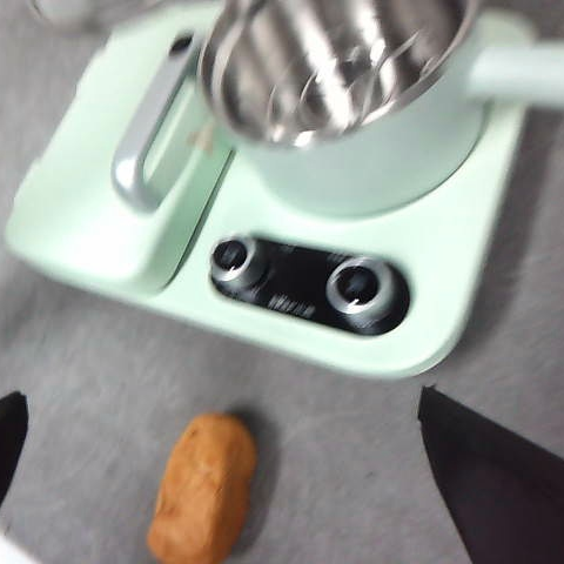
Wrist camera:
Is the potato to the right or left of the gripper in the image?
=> left
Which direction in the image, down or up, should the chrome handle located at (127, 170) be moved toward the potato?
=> down
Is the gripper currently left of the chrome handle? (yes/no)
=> No.
